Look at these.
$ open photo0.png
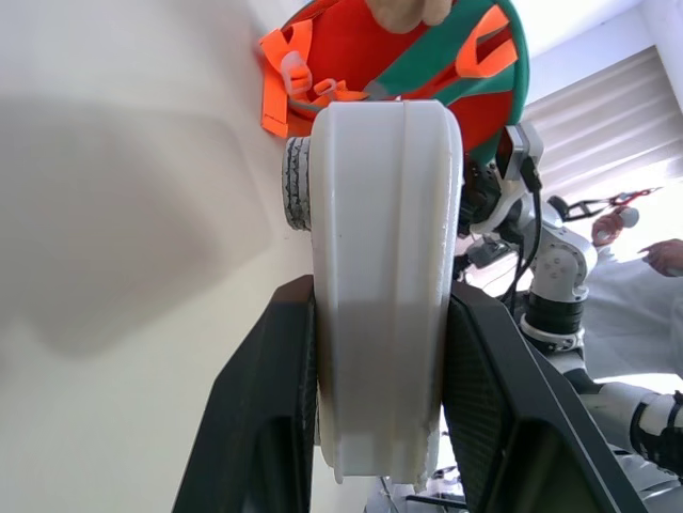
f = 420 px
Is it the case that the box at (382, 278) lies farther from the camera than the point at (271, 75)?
no
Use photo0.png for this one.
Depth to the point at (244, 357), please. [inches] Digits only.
2.6
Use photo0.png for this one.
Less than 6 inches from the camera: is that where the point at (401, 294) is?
yes
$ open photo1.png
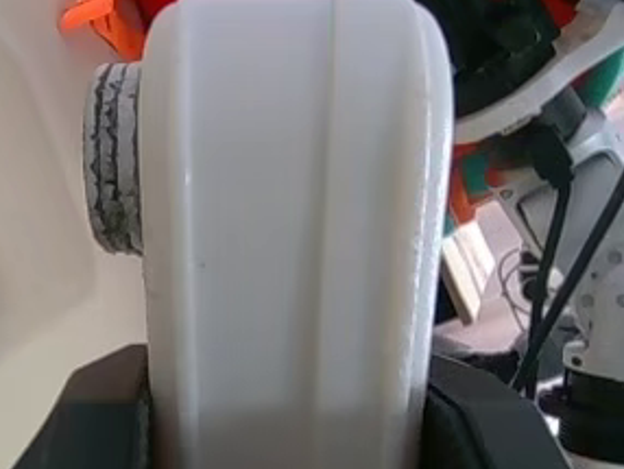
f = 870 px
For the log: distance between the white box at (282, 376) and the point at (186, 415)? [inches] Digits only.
0.4
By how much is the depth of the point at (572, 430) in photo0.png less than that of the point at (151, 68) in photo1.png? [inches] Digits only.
0.9
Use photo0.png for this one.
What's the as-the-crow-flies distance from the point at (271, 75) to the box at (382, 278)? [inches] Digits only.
12.8
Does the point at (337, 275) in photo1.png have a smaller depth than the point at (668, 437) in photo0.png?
yes
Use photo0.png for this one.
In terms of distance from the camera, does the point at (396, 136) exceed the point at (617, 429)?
no
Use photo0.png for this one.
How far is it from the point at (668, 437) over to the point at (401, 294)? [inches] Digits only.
15.9
